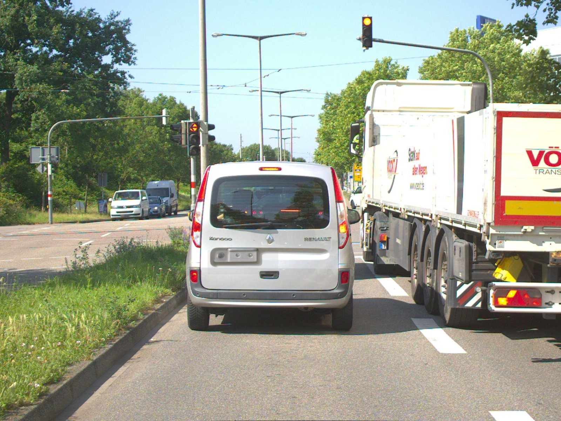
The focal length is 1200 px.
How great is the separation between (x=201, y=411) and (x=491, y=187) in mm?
3482

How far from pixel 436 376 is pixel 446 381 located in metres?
0.16

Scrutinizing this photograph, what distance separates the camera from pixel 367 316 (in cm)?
1435

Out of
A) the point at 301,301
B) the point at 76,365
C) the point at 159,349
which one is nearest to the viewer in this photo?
the point at 76,365

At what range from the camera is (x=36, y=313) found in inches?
453

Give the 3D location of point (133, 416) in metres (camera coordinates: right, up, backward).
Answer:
(-0.98, -1.36, -8.02)

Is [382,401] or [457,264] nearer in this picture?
[382,401]

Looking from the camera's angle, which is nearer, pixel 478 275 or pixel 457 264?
pixel 478 275

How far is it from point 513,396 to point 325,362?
176 cm

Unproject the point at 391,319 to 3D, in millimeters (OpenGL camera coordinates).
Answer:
(1298, -1269, -14016)

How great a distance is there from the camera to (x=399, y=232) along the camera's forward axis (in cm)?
1956

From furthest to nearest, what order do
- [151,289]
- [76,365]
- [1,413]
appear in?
[151,289] > [76,365] > [1,413]

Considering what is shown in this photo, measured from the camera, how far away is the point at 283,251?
12.1m

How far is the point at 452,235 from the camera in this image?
13595mm

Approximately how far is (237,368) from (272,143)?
57.6 meters

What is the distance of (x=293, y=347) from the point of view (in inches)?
449

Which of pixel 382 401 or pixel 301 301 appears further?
pixel 301 301

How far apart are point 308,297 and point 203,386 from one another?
297cm

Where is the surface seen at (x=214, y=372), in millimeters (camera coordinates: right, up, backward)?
(-551, -1332, -9949)

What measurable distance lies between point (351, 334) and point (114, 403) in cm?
444

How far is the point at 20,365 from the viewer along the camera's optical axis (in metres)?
8.63

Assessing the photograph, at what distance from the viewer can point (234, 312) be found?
41.7 feet

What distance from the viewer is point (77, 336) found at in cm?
1005
